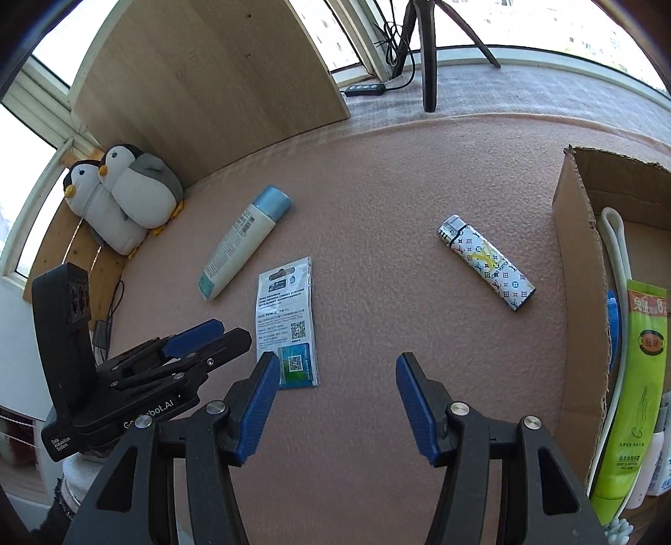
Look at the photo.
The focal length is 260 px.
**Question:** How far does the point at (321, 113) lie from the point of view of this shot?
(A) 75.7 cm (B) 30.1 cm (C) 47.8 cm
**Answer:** (B) 30.1 cm

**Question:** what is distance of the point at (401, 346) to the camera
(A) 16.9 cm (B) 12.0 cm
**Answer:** (A) 16.9 cm

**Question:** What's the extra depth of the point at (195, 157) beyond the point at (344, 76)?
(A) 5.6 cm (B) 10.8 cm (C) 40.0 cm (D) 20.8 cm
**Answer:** (A) 5.6 cm

